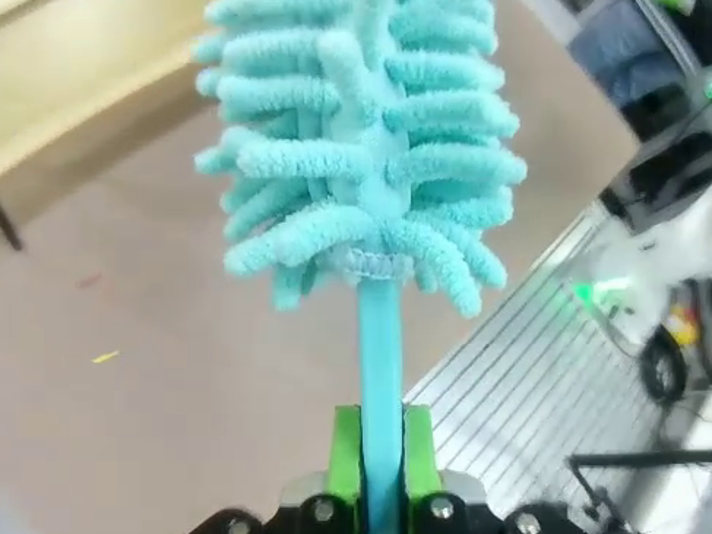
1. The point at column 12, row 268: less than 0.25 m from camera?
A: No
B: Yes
A
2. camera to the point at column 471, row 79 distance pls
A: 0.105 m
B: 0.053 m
A
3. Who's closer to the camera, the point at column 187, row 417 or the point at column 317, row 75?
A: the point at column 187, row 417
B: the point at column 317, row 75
B
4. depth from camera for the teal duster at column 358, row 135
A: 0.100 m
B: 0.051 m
A
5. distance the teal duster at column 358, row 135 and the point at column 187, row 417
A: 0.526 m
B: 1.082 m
A
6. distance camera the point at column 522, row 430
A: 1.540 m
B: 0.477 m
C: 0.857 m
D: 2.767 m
C
